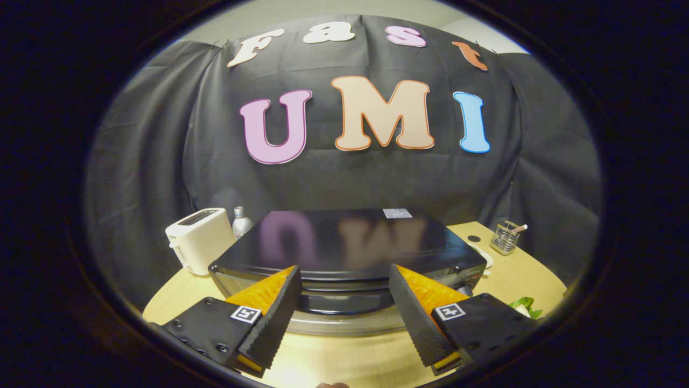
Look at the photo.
From where the picture was taken, the surface at column 364, row 266 is about 17.2 cm away.
The surface at column 362, row 145 appears at a camera distance of 57.6 cm.
Comparing the surface at column 472, row 210 with the surface at column 413, row 104, the nearer to the camera is the surface at column 413, row 104.
Comparing the surface at column 446, row 264 with the surface at column 247, row 194, the nearer to the camera is the surface at column 446, row 264.
Between the surface at column 364, row 266 and the surface at column 247, row 194, the distance is 62.5 cm.
In the real scene, the surface at column 489, row 226 and the surface at column 472, row 210 are separated by 19.4 cm, point to point.
The estimated depth of the surface at column 489, row 226 from the camera is 69.2 cm.
A straight line from the surface at column 413, row 104 to the surface at column 446, row 264 would be 61.7 cm long.
